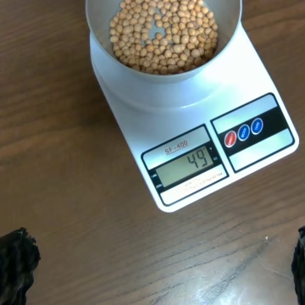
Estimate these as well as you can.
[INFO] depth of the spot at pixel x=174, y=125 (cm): 25.8
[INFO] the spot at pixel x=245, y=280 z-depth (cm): 25.7
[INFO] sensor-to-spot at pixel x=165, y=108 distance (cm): 25.2
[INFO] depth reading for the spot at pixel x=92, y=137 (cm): 28.3
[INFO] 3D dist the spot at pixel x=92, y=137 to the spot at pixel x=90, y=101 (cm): 3.8
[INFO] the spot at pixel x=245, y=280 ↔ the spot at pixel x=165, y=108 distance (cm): 18.0
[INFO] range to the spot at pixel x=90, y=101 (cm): 28.9
